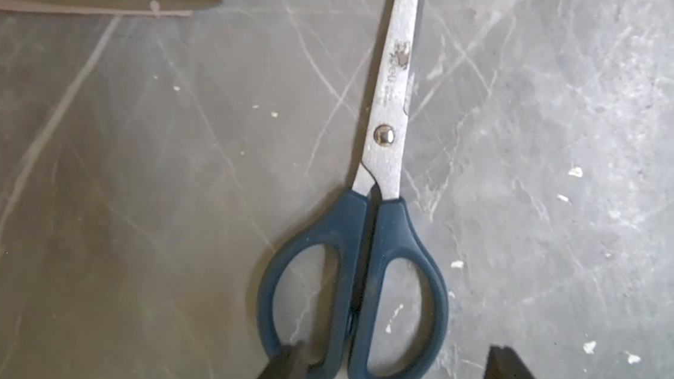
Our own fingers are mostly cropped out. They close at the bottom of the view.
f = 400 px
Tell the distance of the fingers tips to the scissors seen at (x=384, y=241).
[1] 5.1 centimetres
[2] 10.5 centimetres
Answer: [1]
